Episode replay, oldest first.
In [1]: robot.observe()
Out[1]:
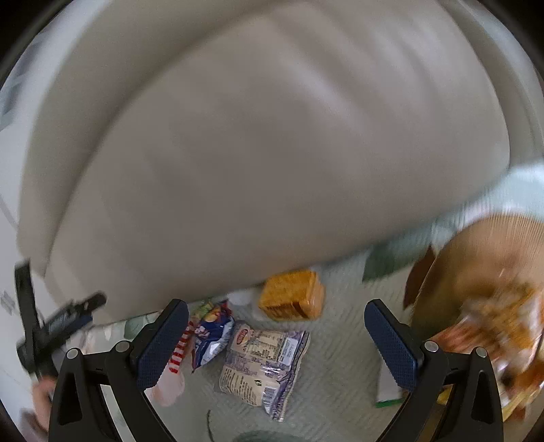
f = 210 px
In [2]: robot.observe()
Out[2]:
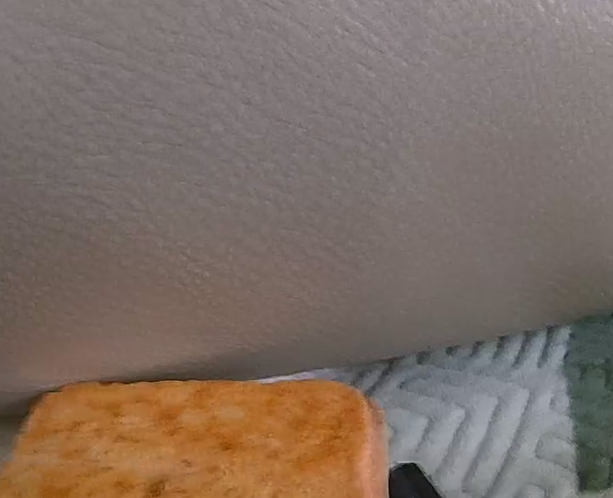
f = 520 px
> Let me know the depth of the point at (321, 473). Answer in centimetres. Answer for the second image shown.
8.6 centimetres
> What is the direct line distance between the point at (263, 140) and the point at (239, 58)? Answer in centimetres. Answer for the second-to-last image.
9.1 centimetres
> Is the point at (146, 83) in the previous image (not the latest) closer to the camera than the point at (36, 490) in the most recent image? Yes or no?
no
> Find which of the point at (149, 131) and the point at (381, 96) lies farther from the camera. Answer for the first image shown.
the point at (149, 131)
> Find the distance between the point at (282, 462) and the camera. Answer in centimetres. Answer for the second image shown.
8.8 centimetres
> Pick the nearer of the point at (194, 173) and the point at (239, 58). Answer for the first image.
the point at (239, 58)
